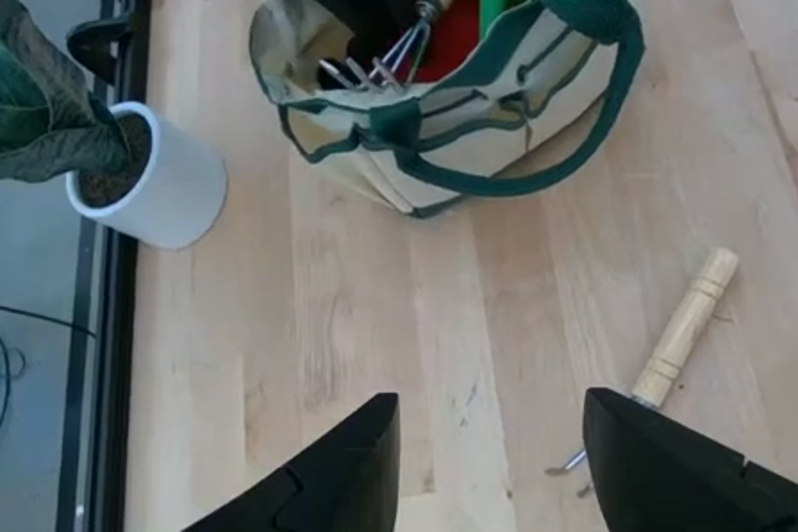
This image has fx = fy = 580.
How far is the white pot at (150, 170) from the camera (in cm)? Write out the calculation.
Real size ≈ 8.9 cm
Opposite edges: (119, 230), (182, 130)
Size in the image = √((182 − 119)² + (230 − 130)²) = 118 px
Depth = focal length × real size ÷ size in the image = 580 × 8.9 ÷ 118 = 43.7 cm
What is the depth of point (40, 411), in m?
1.704
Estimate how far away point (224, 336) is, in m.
0.439
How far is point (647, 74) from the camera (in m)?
0.366
